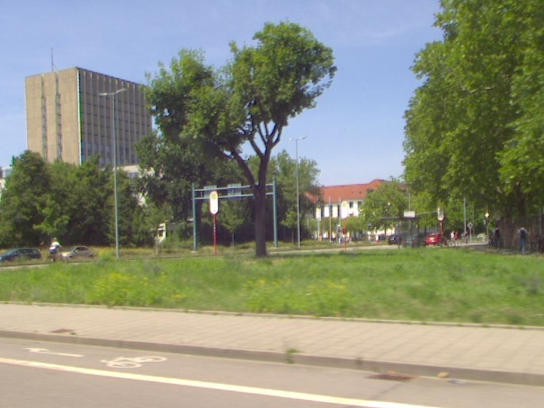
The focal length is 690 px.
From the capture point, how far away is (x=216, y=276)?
20.1m

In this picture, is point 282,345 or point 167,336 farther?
point 167,336

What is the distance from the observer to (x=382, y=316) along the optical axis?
1176 cm

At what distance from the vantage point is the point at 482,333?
10382 mm

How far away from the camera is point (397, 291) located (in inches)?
656

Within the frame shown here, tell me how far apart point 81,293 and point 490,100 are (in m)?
27.1

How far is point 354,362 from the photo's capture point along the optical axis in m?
8.64

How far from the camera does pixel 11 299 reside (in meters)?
16.5

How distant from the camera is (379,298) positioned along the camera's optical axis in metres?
15.1

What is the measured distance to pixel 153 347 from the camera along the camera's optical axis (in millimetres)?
10273

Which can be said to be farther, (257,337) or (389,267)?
(389,267)

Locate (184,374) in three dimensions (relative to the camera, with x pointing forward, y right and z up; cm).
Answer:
(842, -109, -203)

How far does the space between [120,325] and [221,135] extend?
19.0 metres

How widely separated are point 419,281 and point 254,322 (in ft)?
27.1

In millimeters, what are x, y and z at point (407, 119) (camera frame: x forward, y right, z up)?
(45330, 8721, 5210)

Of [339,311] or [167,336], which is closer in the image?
[167,336]

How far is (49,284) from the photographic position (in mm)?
19094

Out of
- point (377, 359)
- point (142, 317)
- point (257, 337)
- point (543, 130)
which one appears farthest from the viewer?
point (543, 130)

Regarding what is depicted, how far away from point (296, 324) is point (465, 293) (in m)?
5.15

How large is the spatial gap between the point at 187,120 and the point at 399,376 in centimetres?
2444

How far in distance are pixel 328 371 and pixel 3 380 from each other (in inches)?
156

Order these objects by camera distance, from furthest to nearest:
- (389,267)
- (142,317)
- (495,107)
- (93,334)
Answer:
(495,107), (389,267), (142,317), (93,334)

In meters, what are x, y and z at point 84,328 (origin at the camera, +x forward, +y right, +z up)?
(11.96, -3.30, -2.12)
